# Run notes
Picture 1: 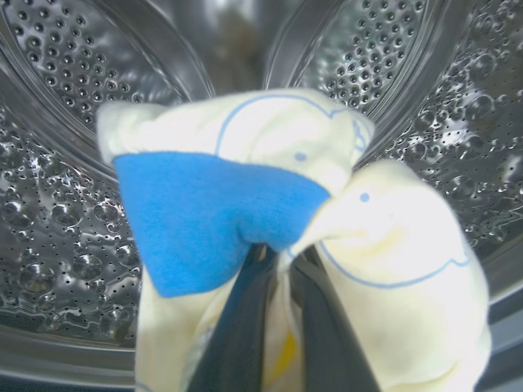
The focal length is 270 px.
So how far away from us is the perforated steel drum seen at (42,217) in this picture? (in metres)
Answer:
Its depth is about 0.260 m.
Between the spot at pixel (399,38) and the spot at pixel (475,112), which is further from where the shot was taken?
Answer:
The spot at pixel (399,38) is further.
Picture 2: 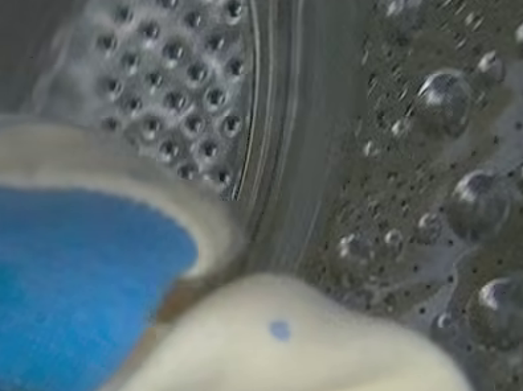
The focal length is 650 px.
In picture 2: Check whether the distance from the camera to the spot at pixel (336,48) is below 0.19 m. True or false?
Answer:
false
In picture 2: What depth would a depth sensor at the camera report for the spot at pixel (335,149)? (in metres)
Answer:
Roughly 0.332 m.
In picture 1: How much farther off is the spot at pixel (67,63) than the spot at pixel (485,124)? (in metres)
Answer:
Around 0.046 m, I think.
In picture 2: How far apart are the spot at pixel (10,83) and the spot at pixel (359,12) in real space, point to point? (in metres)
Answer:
I get 0.157 m.
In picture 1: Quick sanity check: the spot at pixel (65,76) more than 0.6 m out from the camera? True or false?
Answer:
false
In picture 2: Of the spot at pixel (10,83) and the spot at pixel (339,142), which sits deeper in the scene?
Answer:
The more distant is the spot at pixel (339,142).
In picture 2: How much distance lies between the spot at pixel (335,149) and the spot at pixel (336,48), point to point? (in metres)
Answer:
About 0.046 m, straight-line.
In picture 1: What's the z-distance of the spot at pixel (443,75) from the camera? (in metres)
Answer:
Depth: 0.292 m.
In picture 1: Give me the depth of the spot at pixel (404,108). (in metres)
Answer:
Around 0.334 m.
